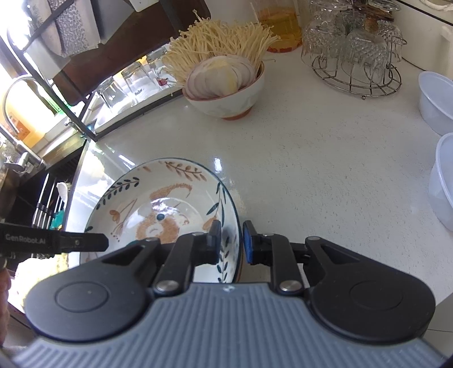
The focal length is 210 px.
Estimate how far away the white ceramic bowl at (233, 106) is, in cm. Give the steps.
Physical size ≈ 9.1 cm
Edges: (196, 108), (263, 85)
Size in pixels = √((263 - 196)² + (108 - 85)²) = 71 px
Depth = focal length × physical size / size in pixels = 210 × 9.1 / 71 = 26.9 cm
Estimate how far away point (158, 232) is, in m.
0.185
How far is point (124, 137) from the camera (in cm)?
37.7
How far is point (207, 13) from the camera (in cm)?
32.6
